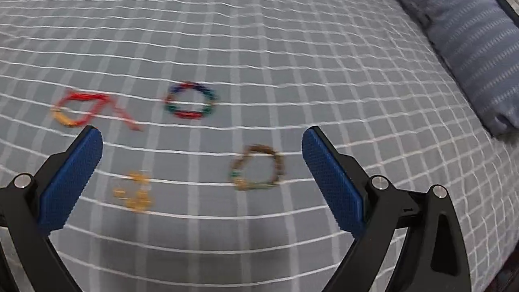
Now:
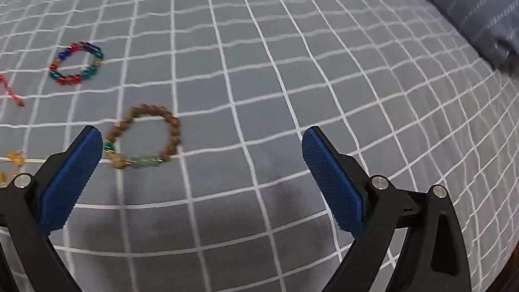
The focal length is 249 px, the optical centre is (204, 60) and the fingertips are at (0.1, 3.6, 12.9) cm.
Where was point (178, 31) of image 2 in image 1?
[274, 86]
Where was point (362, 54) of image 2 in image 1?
[396, 120]
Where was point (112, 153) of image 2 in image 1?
[237, 178]
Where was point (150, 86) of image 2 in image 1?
[258, 130]
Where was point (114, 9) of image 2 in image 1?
[214, 53]
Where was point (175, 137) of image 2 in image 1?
[279, 170]
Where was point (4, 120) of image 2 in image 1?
[119, 141]
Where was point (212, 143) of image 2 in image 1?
[303, 175]
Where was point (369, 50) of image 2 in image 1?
[401, 117]
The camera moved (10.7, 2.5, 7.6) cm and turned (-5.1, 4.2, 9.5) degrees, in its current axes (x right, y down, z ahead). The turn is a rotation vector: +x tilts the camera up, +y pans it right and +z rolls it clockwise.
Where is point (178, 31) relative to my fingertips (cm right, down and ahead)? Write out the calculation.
Match in image 1: (274, 86)
Lens distortion: small
Without the rotation = (274, 86) rotated by (5.1, -4.2, -9.5) degrees = (256, 53)
Shift in x = 256 - 178 = 78 px
Pixels from centre = 256 - 204 = 52 px
Depth = (focal length * move right - pixels from centre * move ahead) / shift = (249 * 10.7 - 52 * 7.6) / 78 = (2664.3 - 395.2) / 78 = 2269.1 / 78 = 29.1 cm
Right of the camera = (x - centre x) * depth / focal length = (178 - 204) * 29.1 / 249 = -3.0 cm
Down from the camera = (y - centre y) * depth / focal length = (31 - 60) * 29.1 / 249 = -3.4 cm
Offset = (right, down, depth) - fingertips = (-3.0, -3.4, 29.1) - (0.1, 3.6, 12.9) = (-3.1, -7.0, 16.2) cm
Is that point where the fingertips would close? no
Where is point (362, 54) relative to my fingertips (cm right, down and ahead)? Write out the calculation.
Match in image 1: (396, 120)
Lens distortion: too large to triangulate
Depth by eye ≈ 25.1 cm
Right of the camera ≈ 18.7 cm
Down from the camera ≈ -0.7 cm
Offset = (right, down, depth) - fingertips = (18.7, -0.7, 25.1) - (0.1, 3.6, 12.9) = (18.6, -4.3, 12.2) cm
Is that point where the fingertips would close? no
